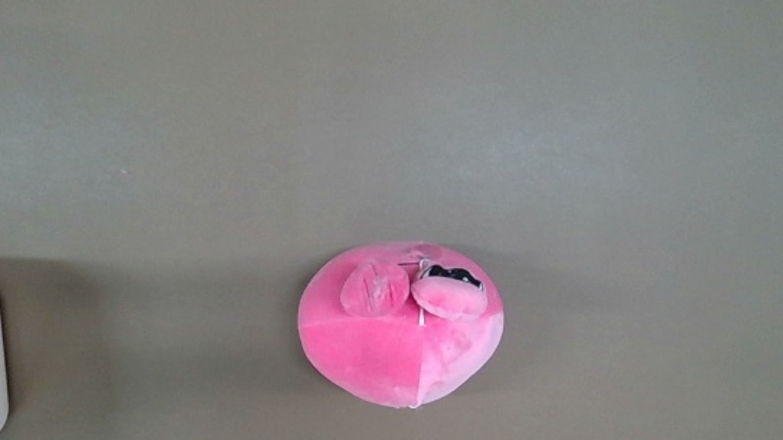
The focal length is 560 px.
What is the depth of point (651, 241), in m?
0.569
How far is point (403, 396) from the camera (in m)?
0.519
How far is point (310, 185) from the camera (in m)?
0.562
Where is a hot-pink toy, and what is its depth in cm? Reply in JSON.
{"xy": [400, 320], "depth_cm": 49.0}
